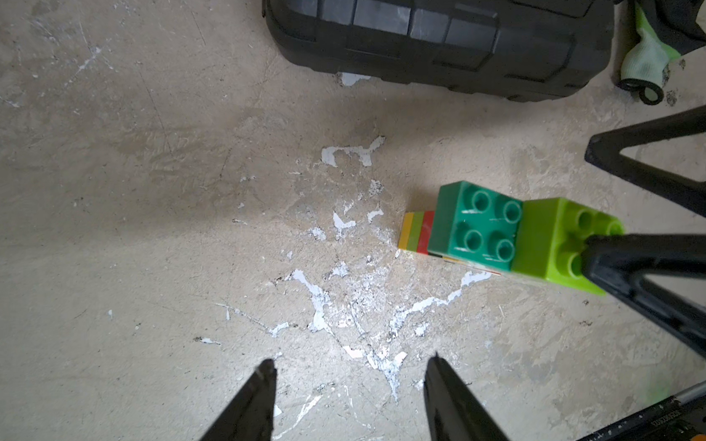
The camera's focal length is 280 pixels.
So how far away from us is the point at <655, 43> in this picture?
That's 11.9 in.

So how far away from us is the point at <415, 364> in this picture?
That's 10.3 in.

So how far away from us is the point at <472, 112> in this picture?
That's 10.9 in.

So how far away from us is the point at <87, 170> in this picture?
That's 8.1 in.

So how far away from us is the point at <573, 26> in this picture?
That's 8.2 in.

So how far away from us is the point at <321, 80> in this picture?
That's 9.6 in.

